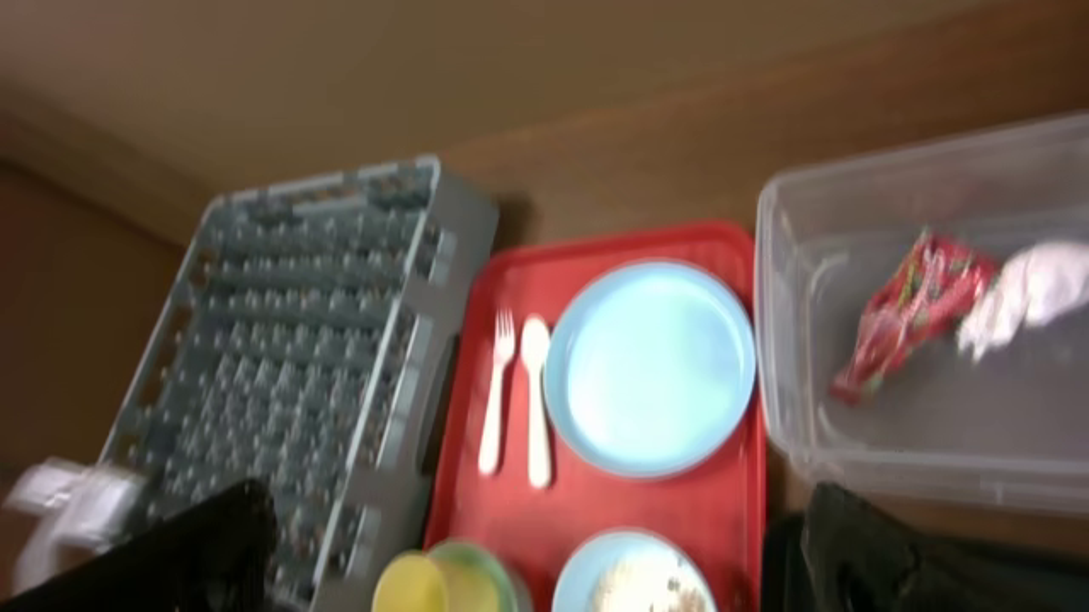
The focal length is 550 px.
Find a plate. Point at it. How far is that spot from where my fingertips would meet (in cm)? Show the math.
Where the fingertips would meet: pixel (538, 506), depth ≈ 9.5 cm
Plate: pixel (652, 354), depth ≈ 47.4 cm
Ahead = object depth - fingertip depth = 47.4 - 9.5 = 37.9 cm
Right of the fingertips ≈ 9.7 cm
Down from the fingertips ≈ 0.8 cm
Straight-line distance = sqrt(ahead^2 + right^2 + down^2) = sqrt(37.9^2 + 9.7^2 + 0.8^2) = 39.1 cm
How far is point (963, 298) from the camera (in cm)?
35.9
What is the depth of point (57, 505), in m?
0.31
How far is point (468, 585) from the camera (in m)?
0.42
